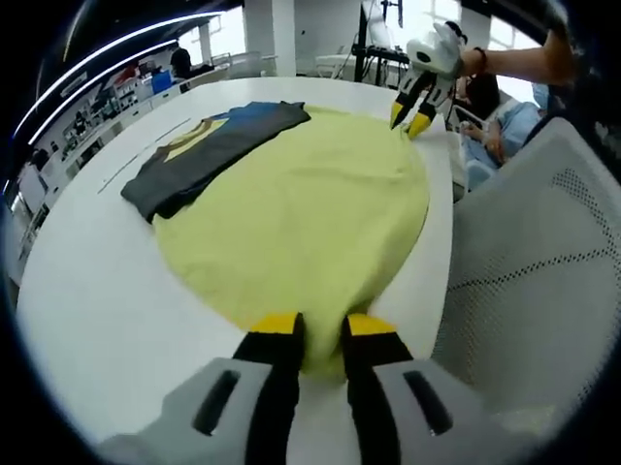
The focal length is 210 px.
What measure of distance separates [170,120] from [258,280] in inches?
23.41

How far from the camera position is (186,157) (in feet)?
0.791

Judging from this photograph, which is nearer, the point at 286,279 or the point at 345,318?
the point at 345,318

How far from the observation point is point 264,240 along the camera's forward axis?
0.155 metres

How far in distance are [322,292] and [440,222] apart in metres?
0.128

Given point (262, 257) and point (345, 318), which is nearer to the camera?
point (345, 318)

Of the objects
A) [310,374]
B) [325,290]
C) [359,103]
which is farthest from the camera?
[359,103]

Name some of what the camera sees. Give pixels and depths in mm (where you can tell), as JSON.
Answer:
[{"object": "white mesh chair", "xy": [544, 242]}, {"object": "white table", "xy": [88, 291]}, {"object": "pale yellow garment", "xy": [301, 203], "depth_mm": 180}]

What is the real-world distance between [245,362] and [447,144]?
0.377m

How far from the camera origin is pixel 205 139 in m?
0.272

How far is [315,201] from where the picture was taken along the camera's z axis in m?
0.181

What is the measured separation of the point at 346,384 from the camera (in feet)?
0.305

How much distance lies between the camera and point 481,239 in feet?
0.463

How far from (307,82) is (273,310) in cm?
65.5

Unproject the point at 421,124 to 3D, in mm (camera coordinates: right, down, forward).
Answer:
(152, -157, 252)

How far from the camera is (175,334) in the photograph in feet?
0.339

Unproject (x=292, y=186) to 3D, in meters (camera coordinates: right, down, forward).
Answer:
(-0.027, -0.041, 0.195)

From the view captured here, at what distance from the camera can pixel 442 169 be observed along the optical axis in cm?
22.6
